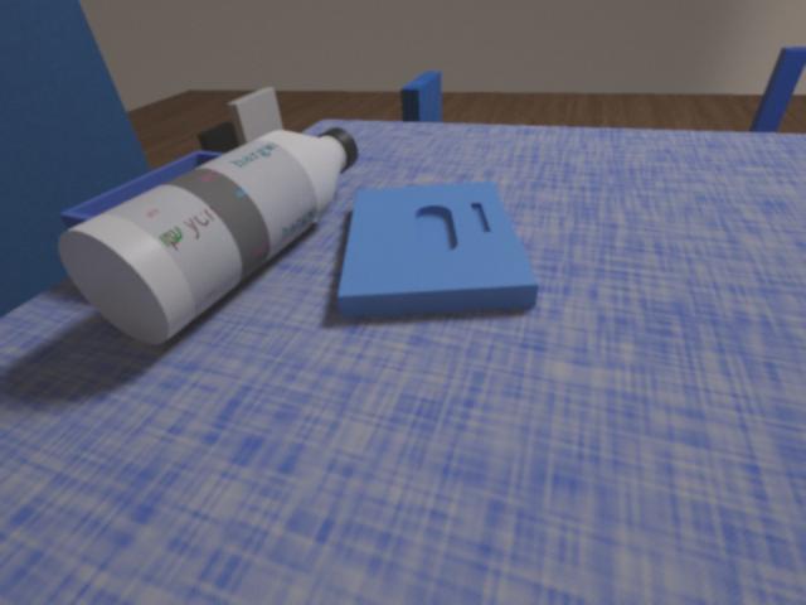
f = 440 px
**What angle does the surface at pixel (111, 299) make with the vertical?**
0 deg

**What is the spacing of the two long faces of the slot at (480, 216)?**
0.7 centimetres

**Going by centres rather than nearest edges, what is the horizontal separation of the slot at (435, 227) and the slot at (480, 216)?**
2.9 centimetres

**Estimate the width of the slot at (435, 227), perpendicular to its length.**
2.2 centimetres

